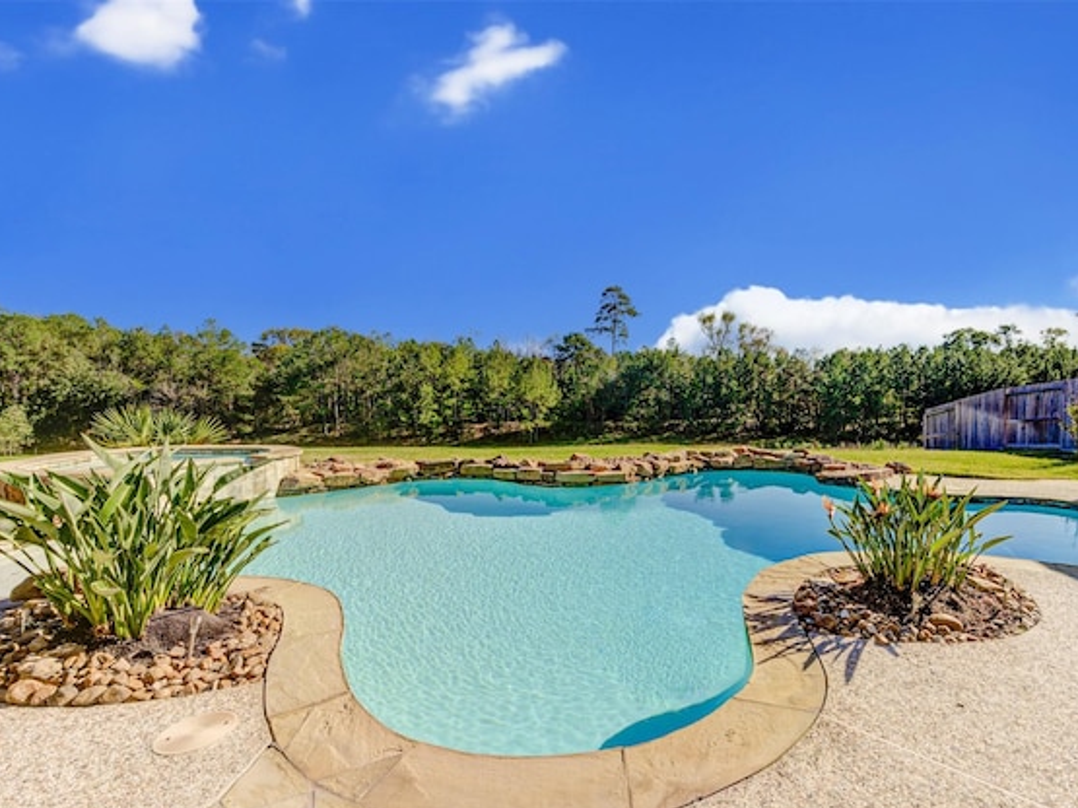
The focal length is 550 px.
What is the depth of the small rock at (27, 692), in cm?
281.4
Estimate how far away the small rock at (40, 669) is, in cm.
293.3
